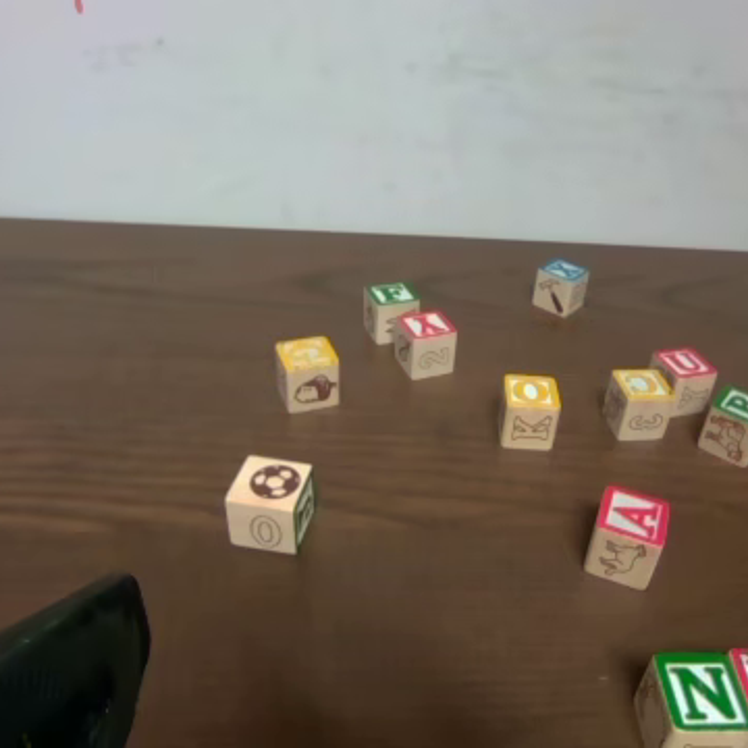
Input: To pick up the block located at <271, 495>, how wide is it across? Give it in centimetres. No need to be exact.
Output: Approx. 4 cm.
